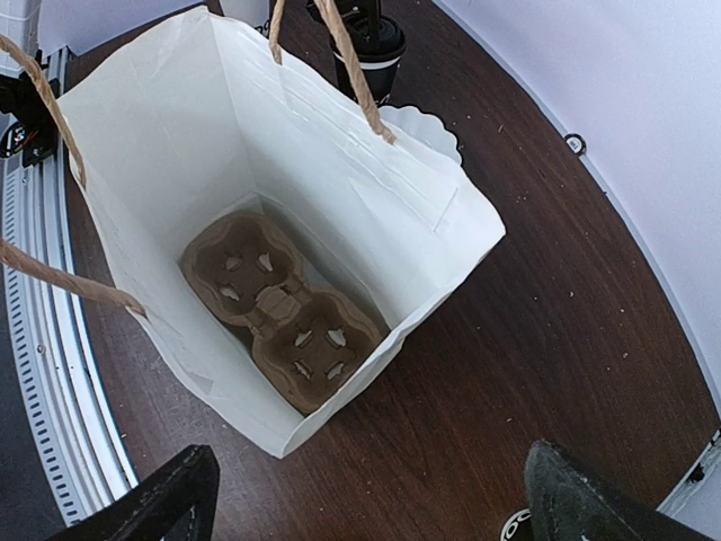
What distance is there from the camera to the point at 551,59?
494mm

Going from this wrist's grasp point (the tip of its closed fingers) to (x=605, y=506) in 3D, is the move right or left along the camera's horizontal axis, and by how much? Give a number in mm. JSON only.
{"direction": "right", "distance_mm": 46}

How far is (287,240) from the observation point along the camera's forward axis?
15.49 inches

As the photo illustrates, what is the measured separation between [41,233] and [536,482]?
58.5cm

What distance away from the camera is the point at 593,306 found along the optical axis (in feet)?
1.381

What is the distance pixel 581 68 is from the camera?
1.484 feet

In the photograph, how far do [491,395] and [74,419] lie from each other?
467 millimetres

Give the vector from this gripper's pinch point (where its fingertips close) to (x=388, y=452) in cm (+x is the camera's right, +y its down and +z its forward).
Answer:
(2.0, 12.8, 25.7)

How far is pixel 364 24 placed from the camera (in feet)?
1.153

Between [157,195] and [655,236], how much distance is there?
0.629 metres

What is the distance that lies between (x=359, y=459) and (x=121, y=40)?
2.586ft

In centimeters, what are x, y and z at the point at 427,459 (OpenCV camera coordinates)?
(6.2, 19.3, 34.9)

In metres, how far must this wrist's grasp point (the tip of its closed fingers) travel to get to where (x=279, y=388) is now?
0.248

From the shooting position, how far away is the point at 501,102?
522mm

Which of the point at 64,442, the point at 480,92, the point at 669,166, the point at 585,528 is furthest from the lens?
the point at 480,92

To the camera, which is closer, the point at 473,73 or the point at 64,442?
the point at 64,442

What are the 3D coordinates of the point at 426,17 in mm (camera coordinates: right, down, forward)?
(110, -454, 586)

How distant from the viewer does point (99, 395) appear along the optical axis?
336mm

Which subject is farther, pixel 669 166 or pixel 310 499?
pixel 669 166

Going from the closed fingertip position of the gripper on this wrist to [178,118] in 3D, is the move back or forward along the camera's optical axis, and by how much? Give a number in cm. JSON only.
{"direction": "forward", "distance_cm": 13.5}

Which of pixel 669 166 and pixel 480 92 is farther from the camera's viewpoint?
pixel 480 92

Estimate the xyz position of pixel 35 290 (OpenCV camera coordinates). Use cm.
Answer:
(-42.3, 2.9, 36.1)

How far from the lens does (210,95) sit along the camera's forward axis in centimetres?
23.0

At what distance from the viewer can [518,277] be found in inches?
16.72

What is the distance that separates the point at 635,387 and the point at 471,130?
0.411 metres

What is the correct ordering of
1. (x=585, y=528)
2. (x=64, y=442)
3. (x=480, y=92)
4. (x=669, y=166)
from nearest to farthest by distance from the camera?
1. (x=585, y=528)
2. (x=64, y=442)
3. (x=669, y=166)
4. (x=480, y=92)

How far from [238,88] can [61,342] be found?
14.40 inches
